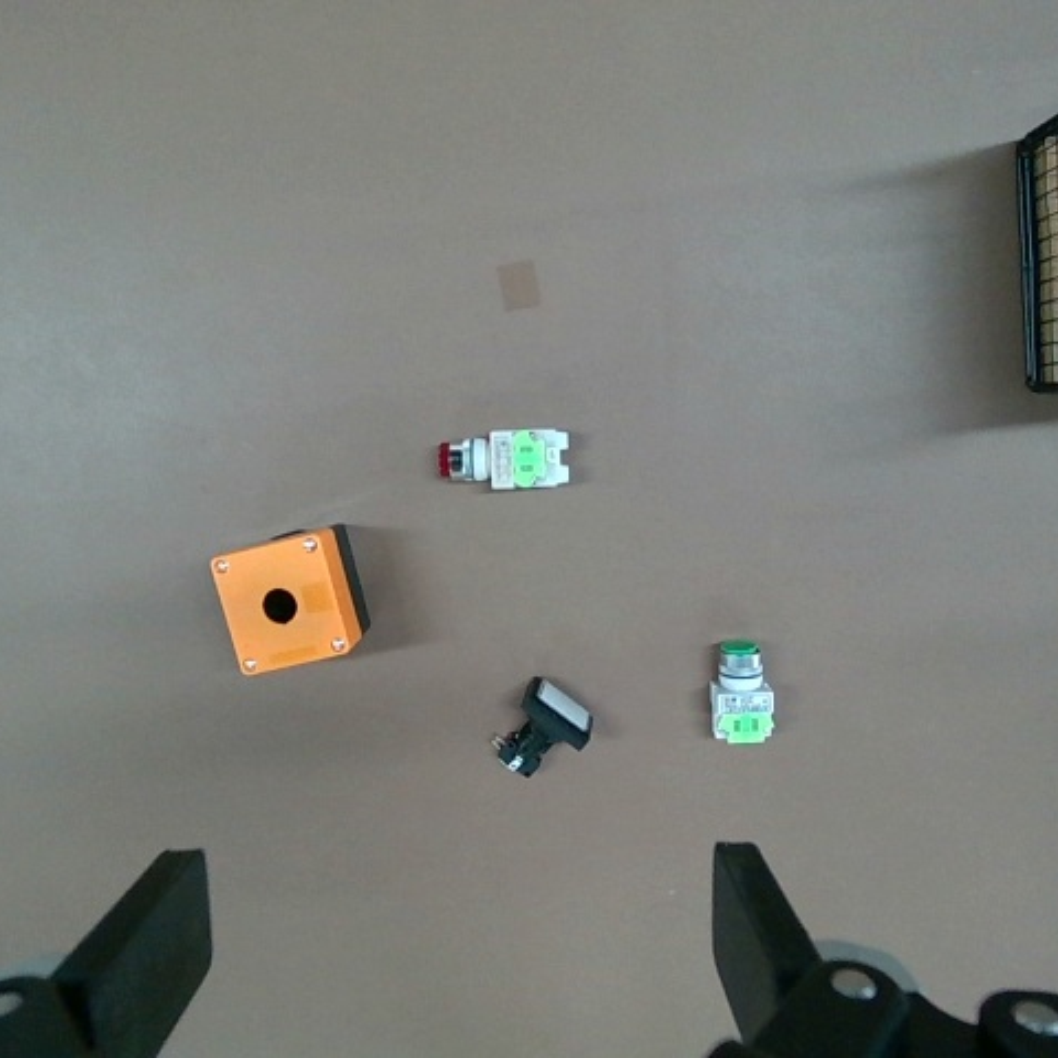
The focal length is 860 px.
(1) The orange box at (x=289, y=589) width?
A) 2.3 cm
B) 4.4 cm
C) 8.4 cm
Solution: C)
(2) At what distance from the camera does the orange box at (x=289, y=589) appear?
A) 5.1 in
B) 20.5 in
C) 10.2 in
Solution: B)
